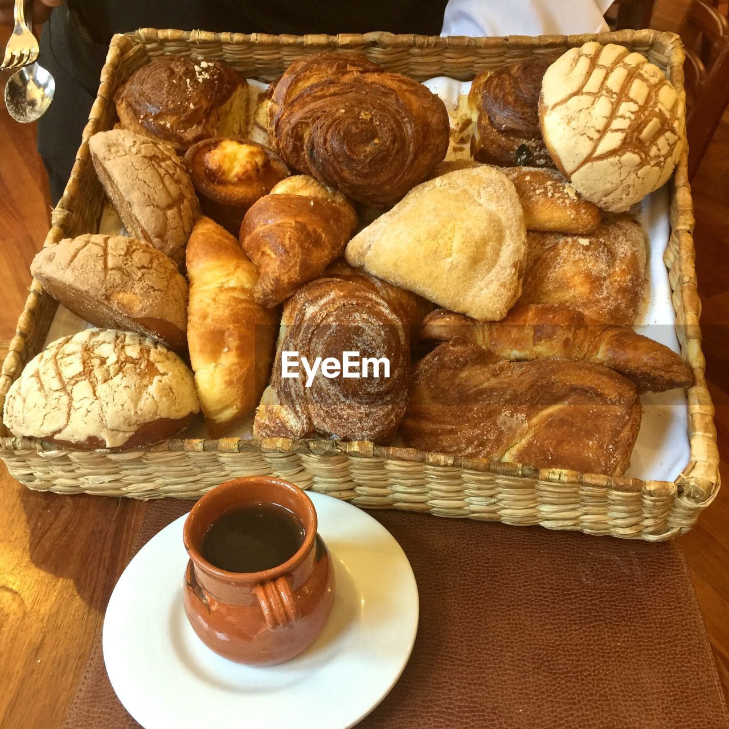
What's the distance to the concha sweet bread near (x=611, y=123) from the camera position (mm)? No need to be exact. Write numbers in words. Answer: six hundred nineteen millimetres
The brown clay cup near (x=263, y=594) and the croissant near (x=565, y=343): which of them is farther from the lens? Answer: the croissant
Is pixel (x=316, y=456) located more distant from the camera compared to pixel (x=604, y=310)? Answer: no
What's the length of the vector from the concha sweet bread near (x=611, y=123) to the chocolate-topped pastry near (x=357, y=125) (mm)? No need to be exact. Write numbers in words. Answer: one hundred sixty millimetres
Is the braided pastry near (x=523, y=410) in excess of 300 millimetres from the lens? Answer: yes
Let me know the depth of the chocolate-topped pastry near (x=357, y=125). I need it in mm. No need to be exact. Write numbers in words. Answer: six hundred twenty-three millimetres
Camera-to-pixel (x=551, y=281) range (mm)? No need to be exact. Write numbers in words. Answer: six hundred forty-four millimetres
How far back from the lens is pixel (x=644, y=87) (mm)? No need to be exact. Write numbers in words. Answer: six hundred twenty-six millimetres
